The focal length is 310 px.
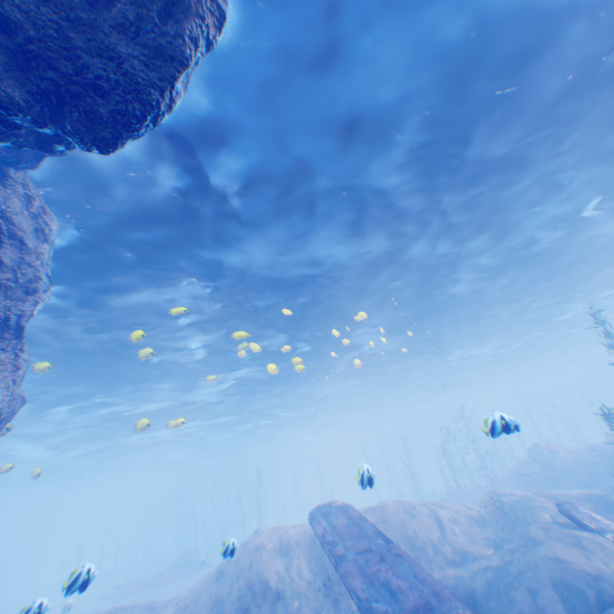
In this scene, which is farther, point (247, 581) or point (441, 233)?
point (441, 233)

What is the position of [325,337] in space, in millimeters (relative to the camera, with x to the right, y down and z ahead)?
(1254, 2026, 20578)

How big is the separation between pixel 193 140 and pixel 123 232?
13.4 ft

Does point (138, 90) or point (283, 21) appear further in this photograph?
point (283, 21)

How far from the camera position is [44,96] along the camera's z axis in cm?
400

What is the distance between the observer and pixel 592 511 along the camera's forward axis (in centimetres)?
934

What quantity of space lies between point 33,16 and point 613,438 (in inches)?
1234

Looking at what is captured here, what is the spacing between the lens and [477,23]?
7.09m

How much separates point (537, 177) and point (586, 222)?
616 cm

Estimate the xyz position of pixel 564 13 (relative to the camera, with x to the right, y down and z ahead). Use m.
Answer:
(6.12, -6.96, 7.29)

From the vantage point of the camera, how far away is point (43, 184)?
26.6 ft

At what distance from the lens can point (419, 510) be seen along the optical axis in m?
12.3

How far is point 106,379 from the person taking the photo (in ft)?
62.2

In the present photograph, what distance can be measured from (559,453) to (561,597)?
20459mm

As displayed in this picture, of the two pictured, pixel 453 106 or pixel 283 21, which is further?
pixel 453 106

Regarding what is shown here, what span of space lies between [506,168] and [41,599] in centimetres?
1753

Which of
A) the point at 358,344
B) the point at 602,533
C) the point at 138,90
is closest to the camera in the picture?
the point at 138,90

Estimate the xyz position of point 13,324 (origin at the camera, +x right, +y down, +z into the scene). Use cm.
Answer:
(-669, 40, 700)

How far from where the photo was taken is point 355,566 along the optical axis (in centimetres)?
841

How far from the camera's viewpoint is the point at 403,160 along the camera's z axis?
9867 mm

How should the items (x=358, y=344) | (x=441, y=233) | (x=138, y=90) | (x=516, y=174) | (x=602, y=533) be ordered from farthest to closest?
(x=358, y=344) > (x=441, y=233) > (x=516, y=174) > (x=602, y=533) > (x=138, y=90)

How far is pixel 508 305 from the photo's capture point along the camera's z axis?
22.7 meters

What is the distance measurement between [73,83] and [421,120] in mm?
8345
